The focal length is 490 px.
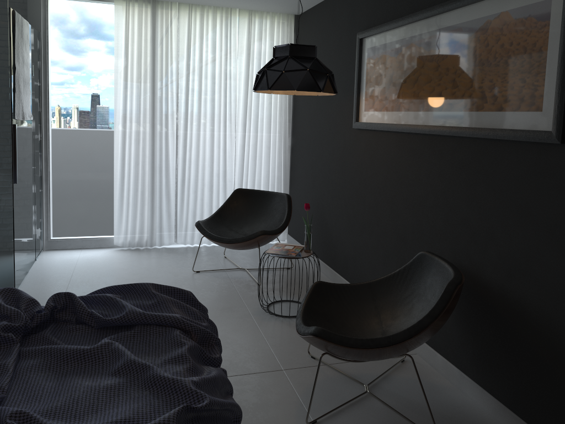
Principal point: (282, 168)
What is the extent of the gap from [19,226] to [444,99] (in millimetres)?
3247

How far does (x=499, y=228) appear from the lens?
2.32 m

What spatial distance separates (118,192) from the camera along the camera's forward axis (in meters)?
4.92

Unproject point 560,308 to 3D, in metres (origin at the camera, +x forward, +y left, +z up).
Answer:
(1.98, -1.13, -0.57)

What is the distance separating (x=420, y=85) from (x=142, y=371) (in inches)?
86.9

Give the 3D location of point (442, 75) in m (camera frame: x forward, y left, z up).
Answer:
(2.73, -0.90, 0.52)

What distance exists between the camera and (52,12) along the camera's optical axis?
4.66 meters

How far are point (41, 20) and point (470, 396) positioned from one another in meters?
4.61

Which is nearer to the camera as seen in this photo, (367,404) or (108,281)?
(367,404)

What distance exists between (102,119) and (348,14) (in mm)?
2636

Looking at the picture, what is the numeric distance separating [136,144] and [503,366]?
3779mm

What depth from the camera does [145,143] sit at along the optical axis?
492 cm

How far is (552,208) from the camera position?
2.02 meters

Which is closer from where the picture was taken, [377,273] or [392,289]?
[392,289]

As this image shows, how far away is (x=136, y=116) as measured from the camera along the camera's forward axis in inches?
192

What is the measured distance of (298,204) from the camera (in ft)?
16.8

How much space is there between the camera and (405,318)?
2.57m

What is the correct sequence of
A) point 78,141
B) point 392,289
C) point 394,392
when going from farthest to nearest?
point 78,141 > point 392,289 > point 394,392

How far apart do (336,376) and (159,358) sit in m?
1.30

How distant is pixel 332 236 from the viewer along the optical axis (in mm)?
4249

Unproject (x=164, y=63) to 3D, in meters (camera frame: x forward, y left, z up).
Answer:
(4.90, 1.18, 1.05)

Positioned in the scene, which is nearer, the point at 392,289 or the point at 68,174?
the point at 392,289

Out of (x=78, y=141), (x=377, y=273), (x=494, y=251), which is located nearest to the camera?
(x=494, y=251)
